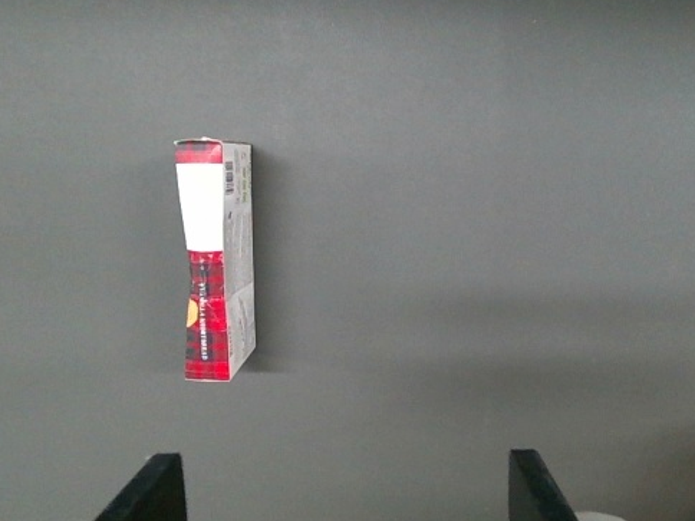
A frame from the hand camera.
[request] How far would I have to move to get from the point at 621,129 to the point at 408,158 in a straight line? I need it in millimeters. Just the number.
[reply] 200
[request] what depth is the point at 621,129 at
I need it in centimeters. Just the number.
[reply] 50.7
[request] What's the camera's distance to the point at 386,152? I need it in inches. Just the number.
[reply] 20.7
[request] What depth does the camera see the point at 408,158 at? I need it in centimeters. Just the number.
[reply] 52.5
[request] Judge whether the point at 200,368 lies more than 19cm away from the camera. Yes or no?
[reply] Yes.
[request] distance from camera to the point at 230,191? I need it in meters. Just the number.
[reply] 0.463
